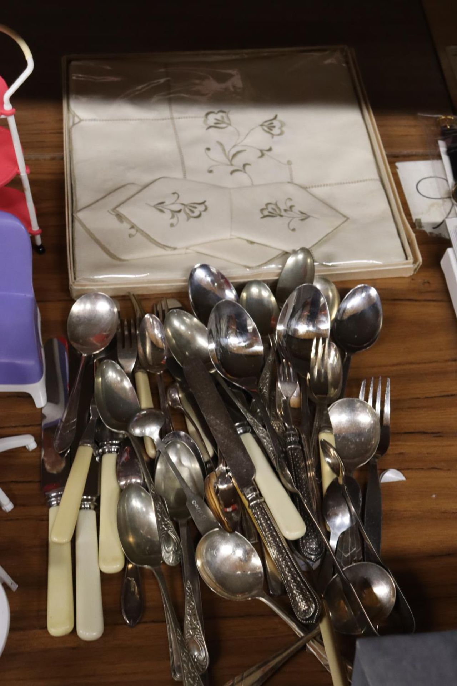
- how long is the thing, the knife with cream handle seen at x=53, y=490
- Approx. 0.217 meters.
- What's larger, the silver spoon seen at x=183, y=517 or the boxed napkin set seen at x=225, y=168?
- The boxed napkin set.
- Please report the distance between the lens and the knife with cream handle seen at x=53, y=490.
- Approx. 0.774 meters.
